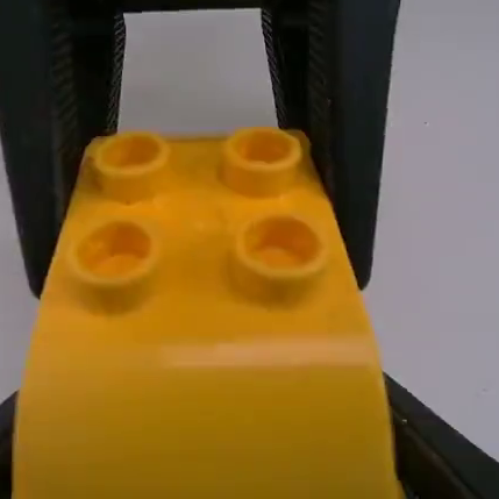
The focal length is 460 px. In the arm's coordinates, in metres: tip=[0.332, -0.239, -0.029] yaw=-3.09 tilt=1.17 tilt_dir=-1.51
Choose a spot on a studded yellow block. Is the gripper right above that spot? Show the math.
Studded yellow block: at (200, 407)
Going straight down, the gripper lands at: (210, 389)
Gap right in the image ≈ 0.000 m
Gap up in the image ≈ -0.020 m
Image right, in the arm's axes = (cos(yaw), sin(yaw)) = (cos(-3.09), sin(-3.09)) = (-0.999, -0.052)
Image up, in the arm's axes = (-sin(yaw), cos(yaw)) = (0.052, -0.999)
Move = gap right × image right + gap up × image up = 0.000 × (-0.999, -0.052) + (-0.020) × (0.052, -0.999) = (-0.001, 0.020) m
New position = tip + move = (0.332, -0.239) + (-0.001, 0.020) = (0.331, -0.219) m
Distance to move = √((-0.001)² + 0.020²) = 0.02002 m
Lined up (within 0.02 m)? 0.02002 ≥ 0.02, so no
